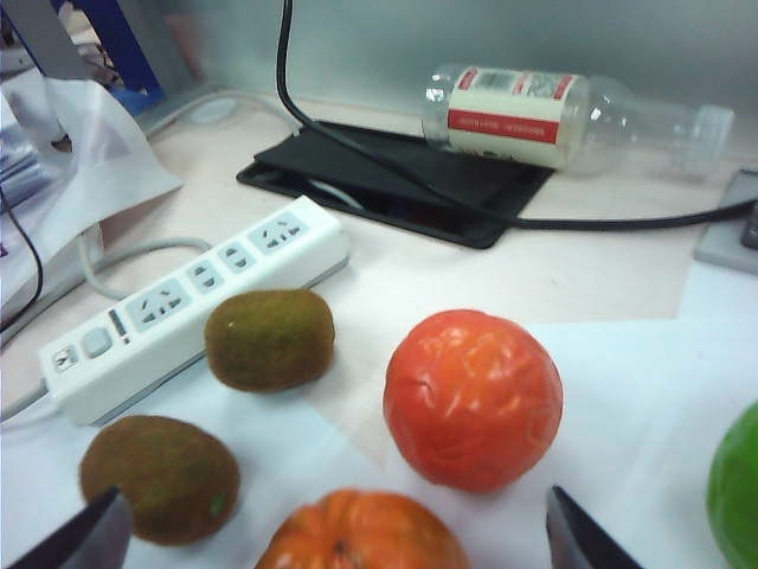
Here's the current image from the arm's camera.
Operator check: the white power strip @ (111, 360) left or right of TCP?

left

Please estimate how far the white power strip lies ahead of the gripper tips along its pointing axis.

approximately 174 millimetres

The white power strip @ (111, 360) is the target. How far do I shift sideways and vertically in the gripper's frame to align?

151 millimetres to the left, 117 millimetres down

